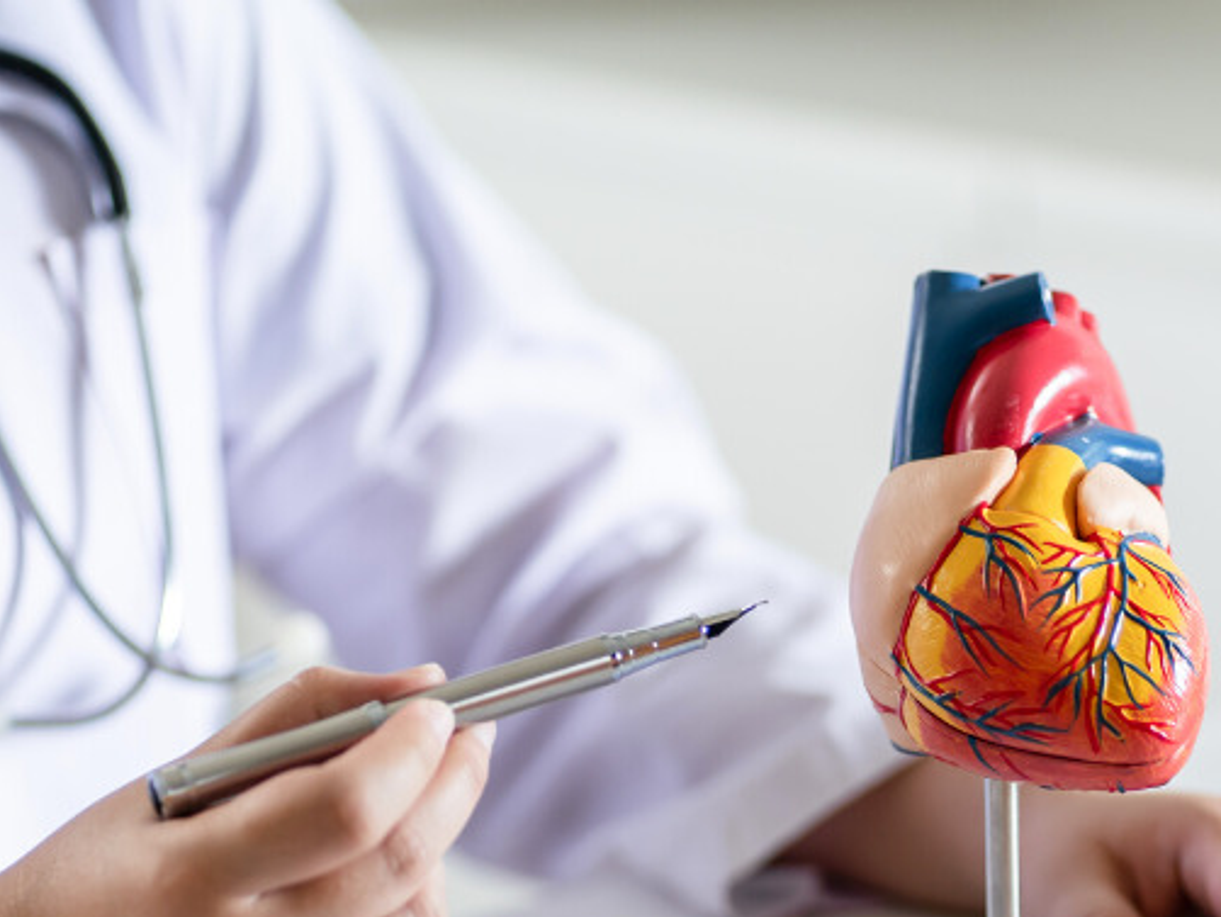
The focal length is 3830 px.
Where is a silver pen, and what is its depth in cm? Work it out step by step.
Position in the image: (456, 692)
Endpoints: (152, 791), (757, 604)
Span in pixels = sqrt((757 - 152)^2 + (791 - 604)^2) = 633 px
Real span: about 14.0 cm
Depth = focal length * real span / span in pixels = 3830 * 14.0 / 633 = 84.7 cm
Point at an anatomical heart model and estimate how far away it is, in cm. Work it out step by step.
Position in the image: (1025, 555)
Endpoints: (976, 278), (1064, 784)
Span in pixels = sqrt((1064 - 976)^2 + (784 - 278)^2) = 514 px
Real span: about 11.6 cm
Depth = focal length * real span / span in pixels = 3830 * 11.6 / 514 = 86.4 cm
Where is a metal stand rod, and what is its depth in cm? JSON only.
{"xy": [1003, 915], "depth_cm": 92.3}
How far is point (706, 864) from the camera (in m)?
1.070
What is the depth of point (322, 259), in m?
1.238
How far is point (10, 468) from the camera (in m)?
1.096
